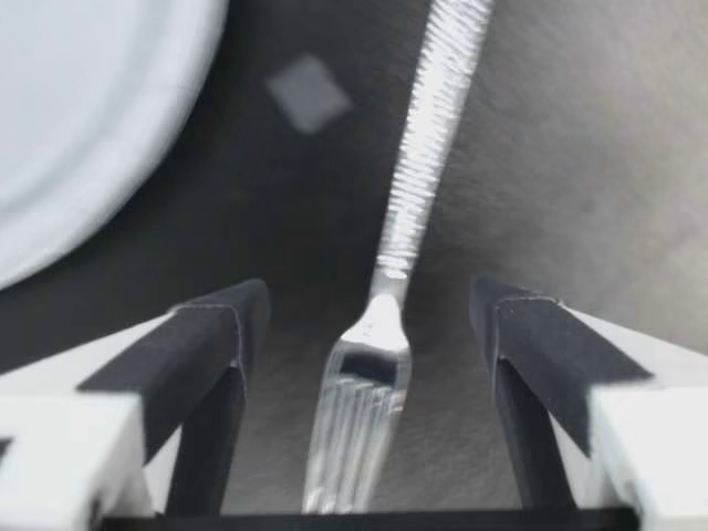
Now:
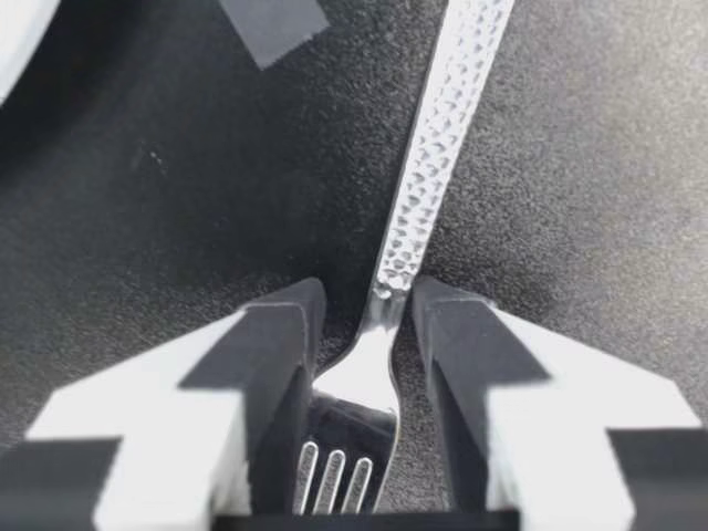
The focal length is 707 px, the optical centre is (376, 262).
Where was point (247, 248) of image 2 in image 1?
[306, 251]
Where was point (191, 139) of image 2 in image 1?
[268, 183]
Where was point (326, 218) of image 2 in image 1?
[357, 228]
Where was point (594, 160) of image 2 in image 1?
[529, 179]
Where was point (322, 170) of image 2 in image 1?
[353, 197]
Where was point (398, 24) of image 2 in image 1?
[400, 103]
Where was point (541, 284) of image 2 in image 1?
[502, 263]
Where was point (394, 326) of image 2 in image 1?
[404, 292]
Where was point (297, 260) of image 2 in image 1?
[339, 257]
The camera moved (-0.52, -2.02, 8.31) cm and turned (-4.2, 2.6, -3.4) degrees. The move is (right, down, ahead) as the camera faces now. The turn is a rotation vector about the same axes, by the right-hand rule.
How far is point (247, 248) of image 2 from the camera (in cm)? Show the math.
In image 1: (306, 251)
Lens distortion: small
Without the rotation = (306, 251) rotated by (4.2, -2.6, 3.4) degrees = (275, 194)
Parallax in y = 194 − 248 = -54 px
Pixels from centre = 194 − 262 = -68 px
Depth = (focal length × move down − pixels from centre × move ahead) / parallax = (707 × (-2.02) − (-68) × 8.31) / (-54) = (-1428.14 − (-565.08)) / (-54) = -863.06 / (-54) = 16.0 cm
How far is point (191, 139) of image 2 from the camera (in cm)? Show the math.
In image 1: (268, 183)
Lens distortion: small
Without the rotation = (268, 183) rotated by (4.2, -2.6, 3.4) degrees = (240, 122)
Parallax in x = 240 − 191 = 49 px
Pixels from centre = 240 − 376 = -136 px
Depth = (focal length × move right − pixels from centre × move ahead) / parallax = (707 × (-0.52) − (-136) × 8.31) / 49 = (-367.64 − (-1130.16)) / 49 = 762.52 / 49 = 15.6 cm
